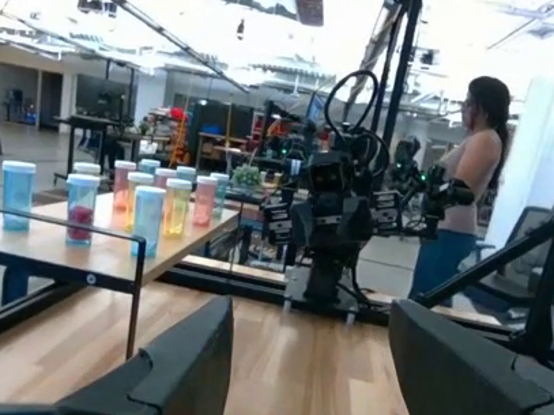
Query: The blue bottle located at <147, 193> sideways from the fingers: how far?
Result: The left-right offset of the blue bottle located at <147, 193> with respect to the end effector is 0.125 m left.
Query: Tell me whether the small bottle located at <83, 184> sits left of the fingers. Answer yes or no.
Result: yes
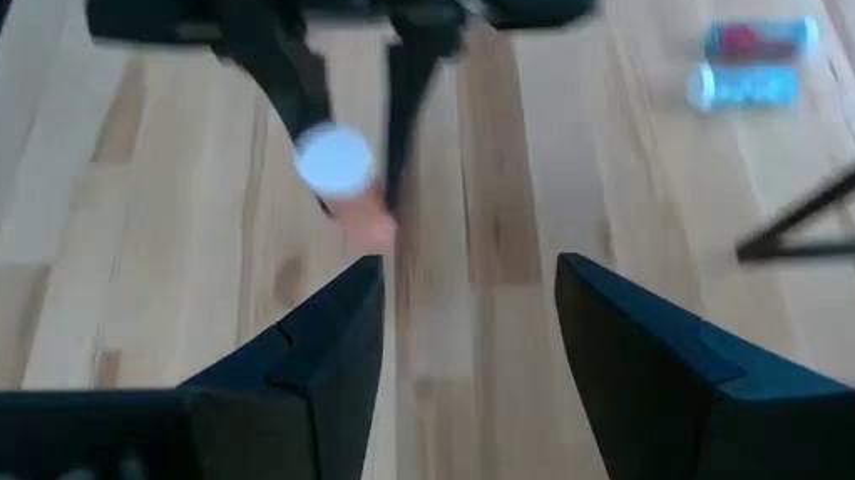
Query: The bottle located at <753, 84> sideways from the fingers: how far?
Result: The left-right offset of the bottle located at <753, 84> with respect to the end effector is 0.201 m right.
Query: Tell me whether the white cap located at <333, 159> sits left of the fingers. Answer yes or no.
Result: yes
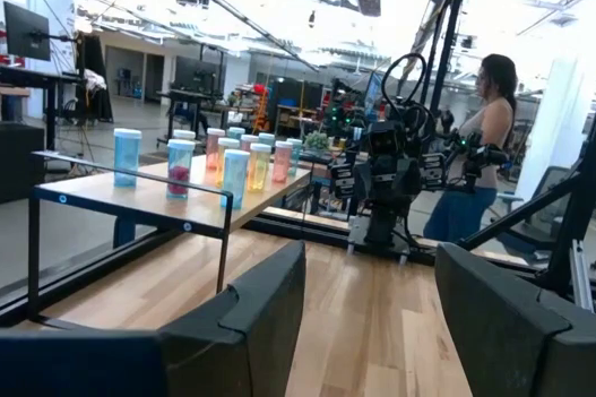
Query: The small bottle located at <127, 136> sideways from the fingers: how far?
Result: The left-right offset of the small bottle located at <127, 136> with respect to the end effector is 0.239 m left.
